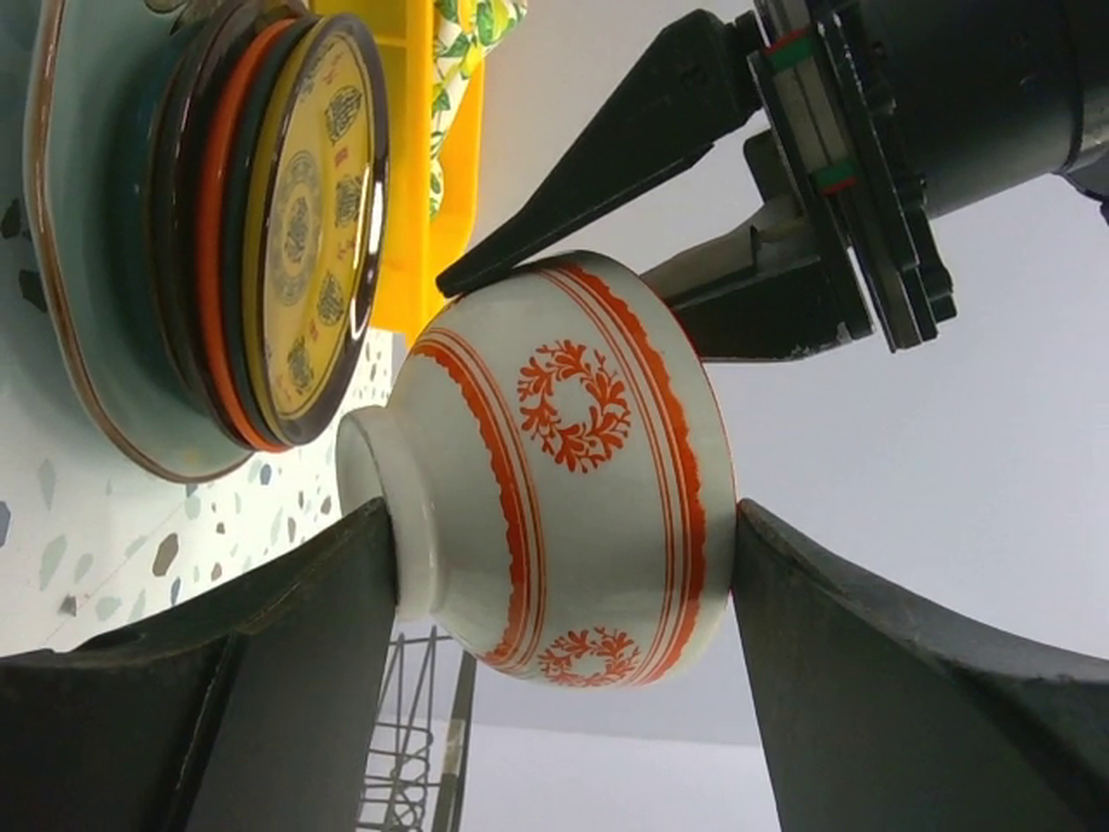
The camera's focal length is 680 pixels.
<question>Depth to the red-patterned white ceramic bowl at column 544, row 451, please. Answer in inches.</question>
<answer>5.1 in.</answer>
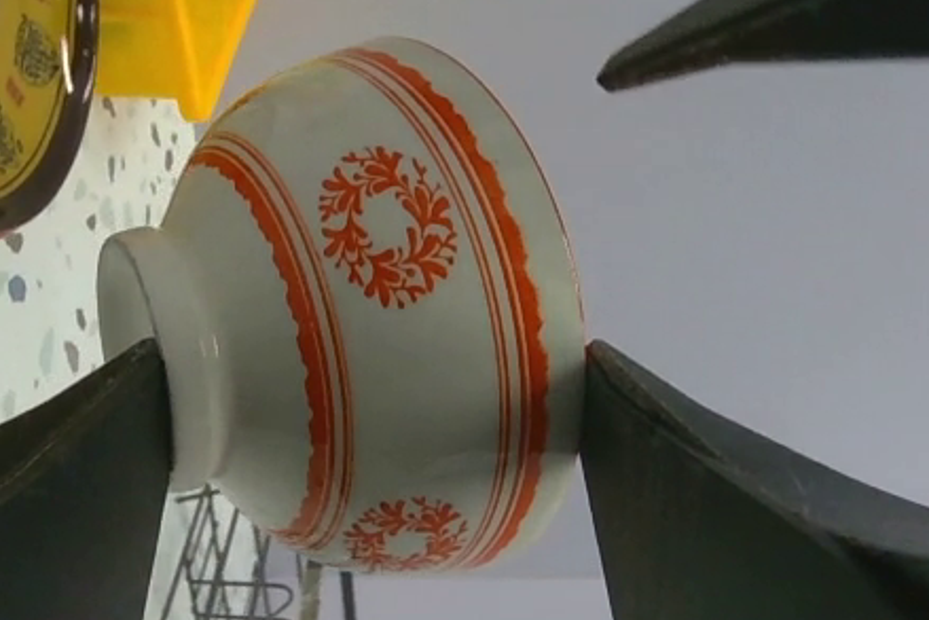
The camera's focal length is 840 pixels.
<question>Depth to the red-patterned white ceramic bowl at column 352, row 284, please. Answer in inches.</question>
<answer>5.1 in.</answer>
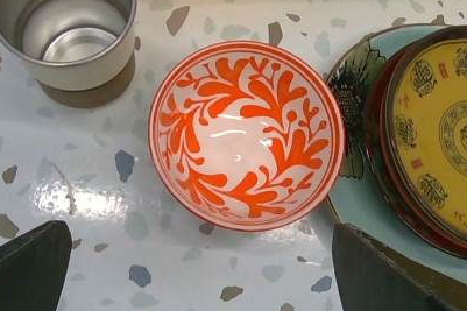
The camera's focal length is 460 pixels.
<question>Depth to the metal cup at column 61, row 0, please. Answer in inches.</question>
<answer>11.5 in.</answer>
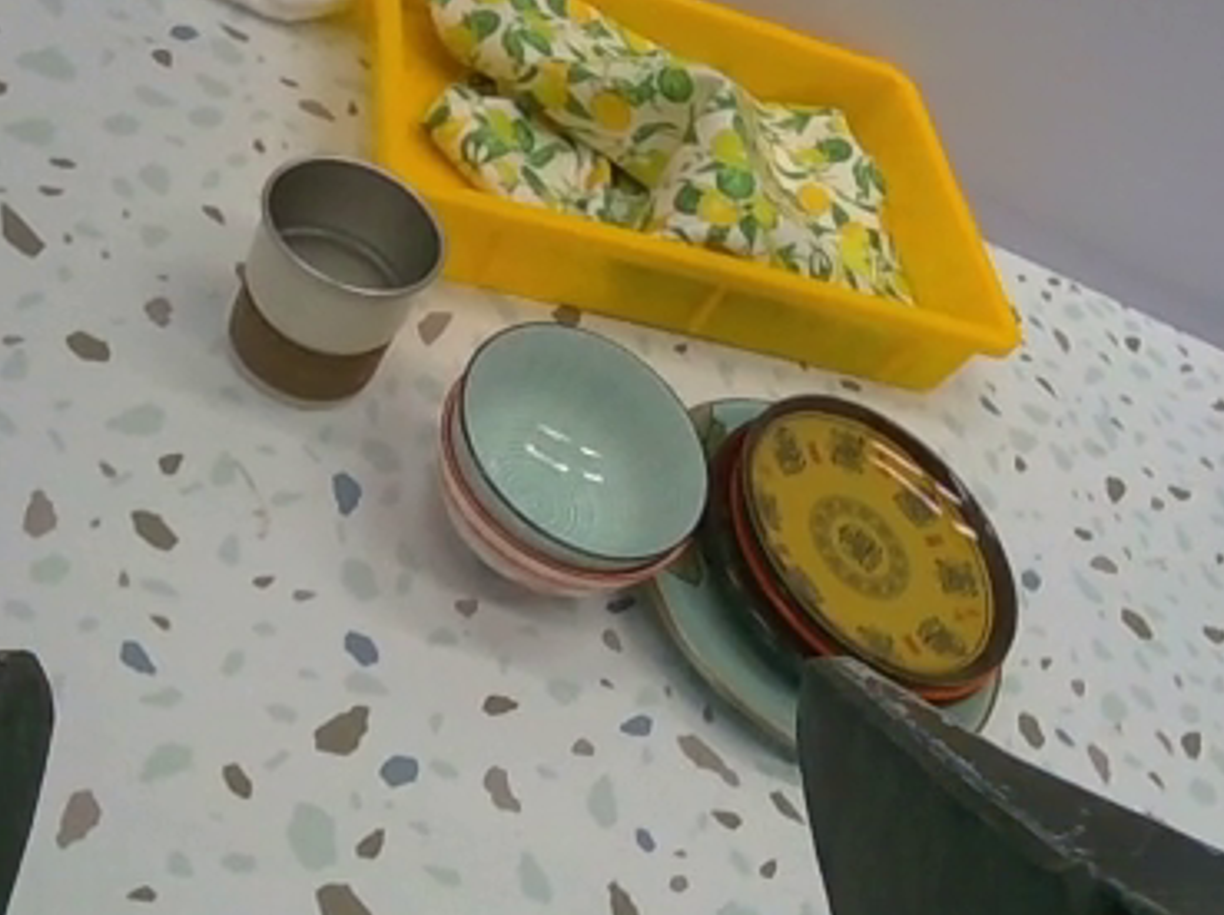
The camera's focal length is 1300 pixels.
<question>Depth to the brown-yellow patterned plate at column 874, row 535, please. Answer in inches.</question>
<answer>23.5 in.</answer>
